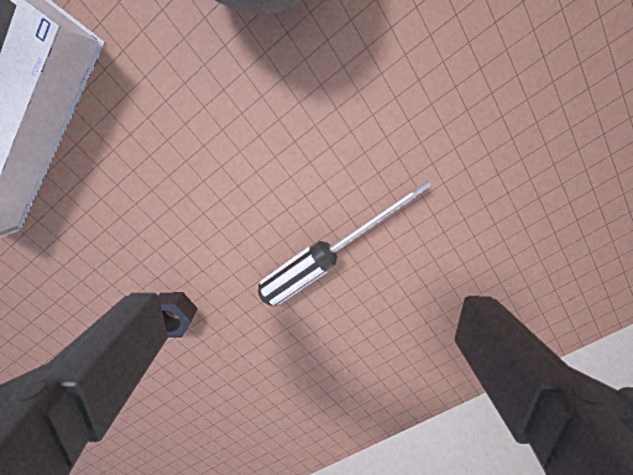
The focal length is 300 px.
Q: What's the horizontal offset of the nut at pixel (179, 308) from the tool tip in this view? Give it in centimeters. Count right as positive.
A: -8.3
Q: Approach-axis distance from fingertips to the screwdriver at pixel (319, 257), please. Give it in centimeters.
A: 6.2
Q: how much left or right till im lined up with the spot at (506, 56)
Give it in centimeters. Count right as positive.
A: +9.5
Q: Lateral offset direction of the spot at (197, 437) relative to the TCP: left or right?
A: left
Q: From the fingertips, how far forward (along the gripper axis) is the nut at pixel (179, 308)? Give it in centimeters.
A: 6.6
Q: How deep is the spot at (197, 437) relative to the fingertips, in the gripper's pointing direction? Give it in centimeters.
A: 7.8
